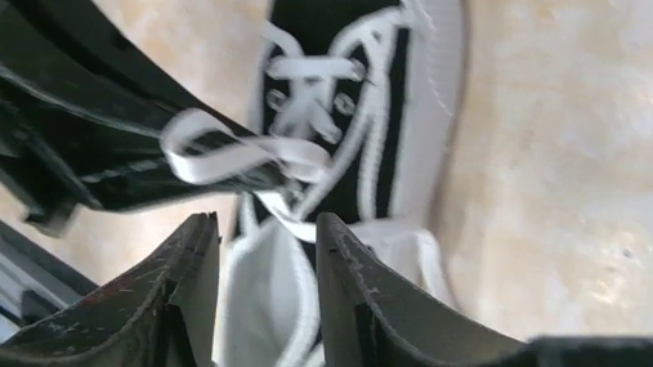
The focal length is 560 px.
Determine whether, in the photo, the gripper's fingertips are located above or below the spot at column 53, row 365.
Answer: above
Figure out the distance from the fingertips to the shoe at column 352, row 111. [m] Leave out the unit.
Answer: 0.110
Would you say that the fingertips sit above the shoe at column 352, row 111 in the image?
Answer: no
